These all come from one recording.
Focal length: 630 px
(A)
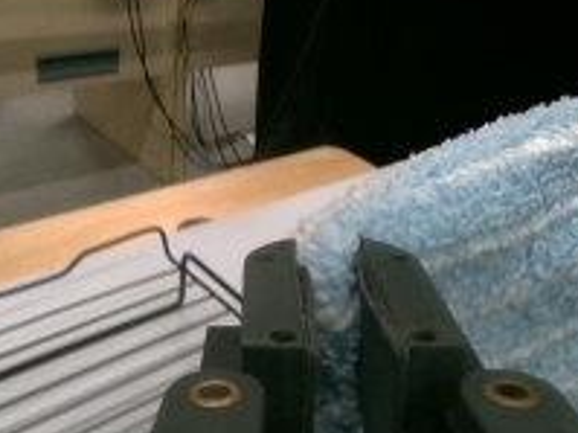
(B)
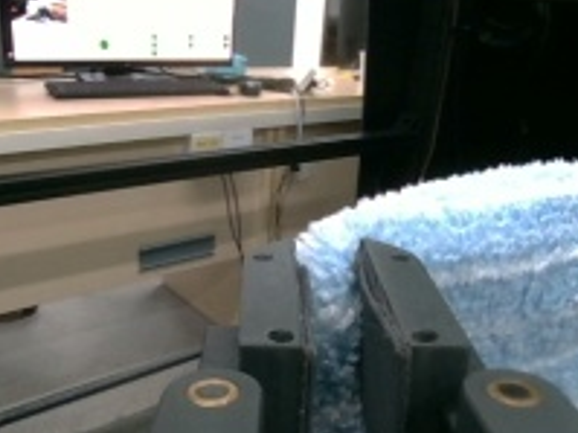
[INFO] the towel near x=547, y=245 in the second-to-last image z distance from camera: 13.0 cm
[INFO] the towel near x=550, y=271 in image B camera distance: 14.5 cm
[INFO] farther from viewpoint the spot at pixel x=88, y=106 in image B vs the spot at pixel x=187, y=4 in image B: the spot at pixel x=187, y=4 in image B
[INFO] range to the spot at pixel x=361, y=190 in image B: 154.8 cm
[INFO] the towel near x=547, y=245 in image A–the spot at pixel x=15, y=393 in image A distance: 31.3 cm
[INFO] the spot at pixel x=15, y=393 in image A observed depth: 34.5 cm
